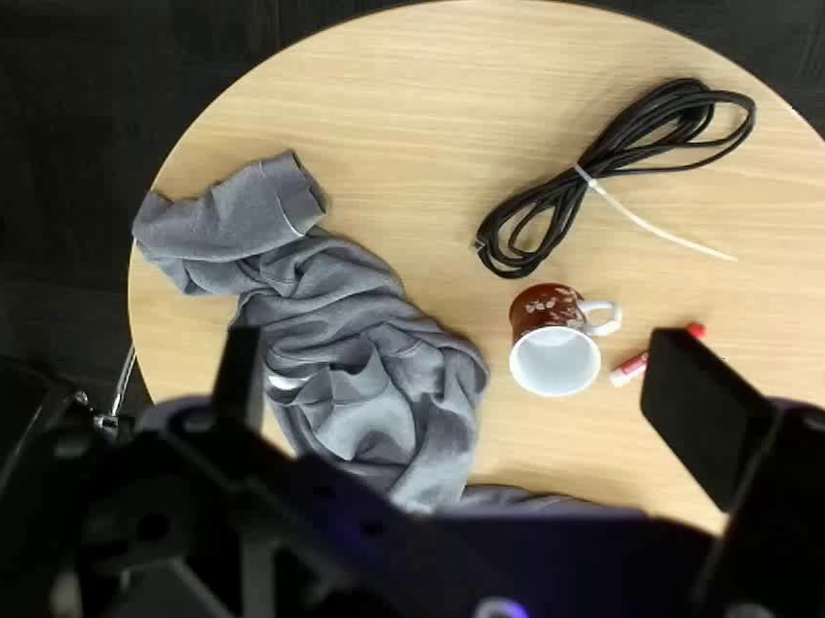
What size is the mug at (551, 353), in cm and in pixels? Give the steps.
Physical size: about 12.3 cm
Endpoints: (537, 393), (574, 290)
Apparent size = sqrt((574 - 537)^2 + (393 - 290)^2) = 109 px
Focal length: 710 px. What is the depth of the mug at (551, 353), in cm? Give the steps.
Depth = focal length * physical size / apparent size = 710 * 12.3 / 109 = 80.1 cm
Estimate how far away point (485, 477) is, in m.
0.991
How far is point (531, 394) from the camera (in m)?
0.909
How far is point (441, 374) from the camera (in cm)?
85.1
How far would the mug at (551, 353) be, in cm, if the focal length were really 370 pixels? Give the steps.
Depth = focal length * physical size / apparent size = 370 * 12.3 / 109 = 41.8 cm
